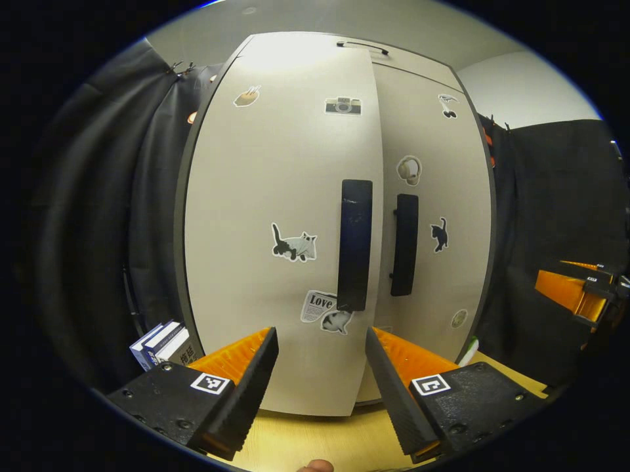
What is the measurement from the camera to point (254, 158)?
16.8 centimetres

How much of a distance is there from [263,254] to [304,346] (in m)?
0.106

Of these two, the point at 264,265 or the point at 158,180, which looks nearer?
the point at 264,265

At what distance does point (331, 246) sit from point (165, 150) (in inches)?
30.34

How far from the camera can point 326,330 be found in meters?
0.171

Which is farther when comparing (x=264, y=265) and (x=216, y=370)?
(x=264, y=265)

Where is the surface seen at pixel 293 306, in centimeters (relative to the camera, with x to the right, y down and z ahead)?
(-1.9, 6.9, 17.2)

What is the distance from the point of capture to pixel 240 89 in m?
0.165

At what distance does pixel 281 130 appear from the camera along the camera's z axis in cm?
16.5

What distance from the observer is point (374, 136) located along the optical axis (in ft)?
0.531

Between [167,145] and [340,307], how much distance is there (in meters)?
0.814

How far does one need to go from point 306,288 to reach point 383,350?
8.6 centimetres

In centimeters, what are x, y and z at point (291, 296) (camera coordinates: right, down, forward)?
(-2.1, 5.9, 17.2)

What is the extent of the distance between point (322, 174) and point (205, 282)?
6.10 inches

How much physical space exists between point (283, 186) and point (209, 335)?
0.188 meters

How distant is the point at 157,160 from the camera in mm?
545

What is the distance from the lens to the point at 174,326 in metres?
0.408

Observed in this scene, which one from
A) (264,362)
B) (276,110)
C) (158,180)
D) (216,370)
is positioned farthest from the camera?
(158,180)

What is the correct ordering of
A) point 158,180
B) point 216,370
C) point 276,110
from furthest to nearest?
1. point 158,180
2. point 276,110
3. point 216,370

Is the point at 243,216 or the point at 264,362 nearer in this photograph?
the point at 264,362

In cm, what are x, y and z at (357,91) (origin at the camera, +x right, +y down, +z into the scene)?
(4.0, -16.5, 15.9)

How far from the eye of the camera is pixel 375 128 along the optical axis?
16.1cm

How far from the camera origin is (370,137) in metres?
0.162
